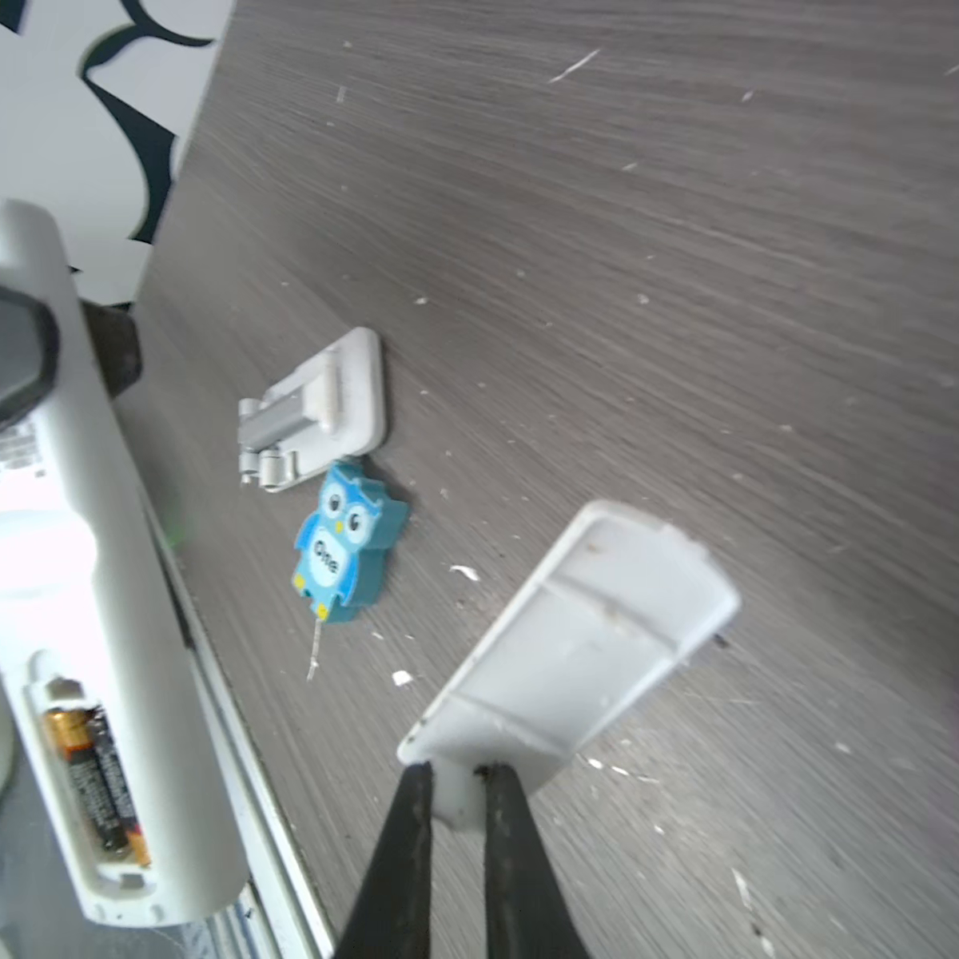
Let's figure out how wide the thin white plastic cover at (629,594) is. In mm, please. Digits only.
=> 24
